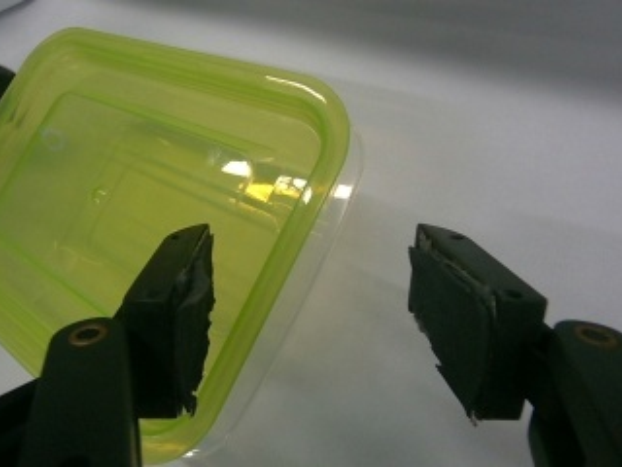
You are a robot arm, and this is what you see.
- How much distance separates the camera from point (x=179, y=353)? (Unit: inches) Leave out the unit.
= 2.8
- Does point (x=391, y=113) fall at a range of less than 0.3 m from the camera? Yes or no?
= yes
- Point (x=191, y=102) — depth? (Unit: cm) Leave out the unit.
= 18.1
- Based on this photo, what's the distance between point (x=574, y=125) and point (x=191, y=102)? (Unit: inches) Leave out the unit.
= 5.7
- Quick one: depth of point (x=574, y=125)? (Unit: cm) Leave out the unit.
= 14.0
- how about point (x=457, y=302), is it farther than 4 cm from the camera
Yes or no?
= yes
